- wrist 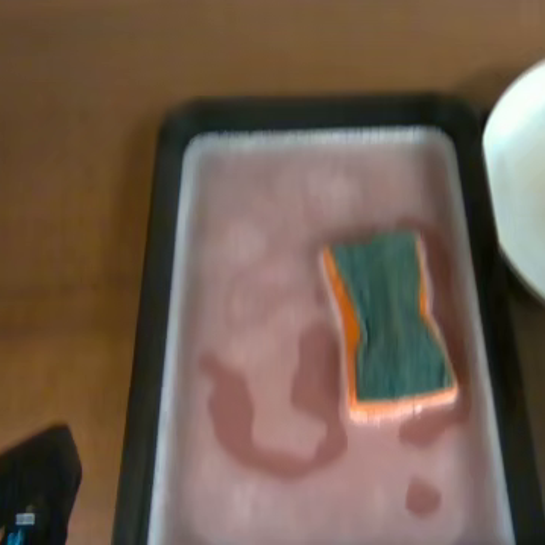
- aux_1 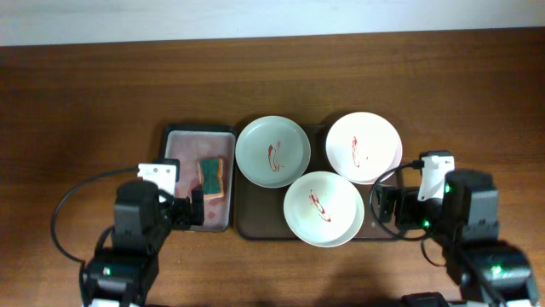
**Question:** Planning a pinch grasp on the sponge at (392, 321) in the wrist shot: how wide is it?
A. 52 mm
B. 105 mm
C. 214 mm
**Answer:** A. 52 mm

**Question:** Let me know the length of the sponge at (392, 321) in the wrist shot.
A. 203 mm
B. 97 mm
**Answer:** B. 97 mm

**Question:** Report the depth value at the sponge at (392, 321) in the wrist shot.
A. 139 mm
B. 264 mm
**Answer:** B. 264 mm

